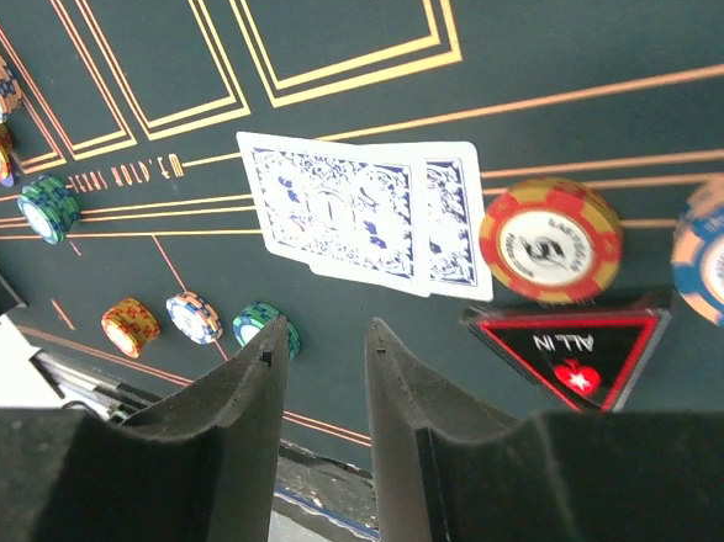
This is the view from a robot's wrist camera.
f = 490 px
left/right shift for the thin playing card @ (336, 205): right by 0.4 cm
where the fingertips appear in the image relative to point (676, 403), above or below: above
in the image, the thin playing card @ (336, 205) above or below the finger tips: above
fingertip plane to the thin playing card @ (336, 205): 6.7 cm
